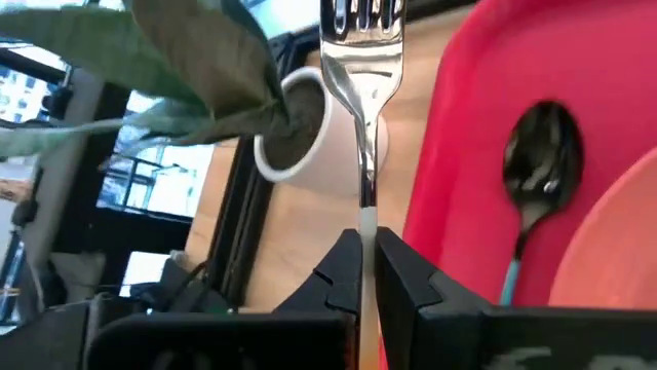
- Relative to the camera, is the fork at (361, 62) nearer than the white pot at (305, 127)? Return a boolean.
- true
- Between the teal-handled spoon at (536, 165) and the spot at pixel (100, 95), what's closest to the camera?
- the teal-handled spoon at (536, 165)
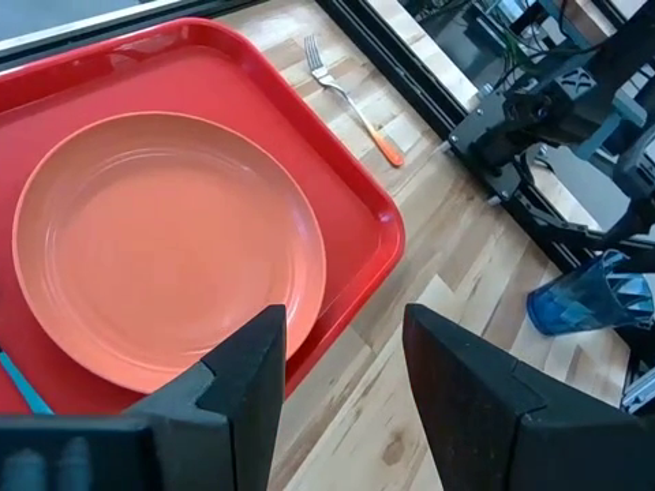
- Relative to the camera, is the spot at pixel (261, 453) nearer than the spot at pixel (281, 75)? Return a boolean.
- true
- Between the spot at pixel (55, 298) and the spot at pixel (258, 445), what's closest to the camera?
- the spot at pixel (258, 445)
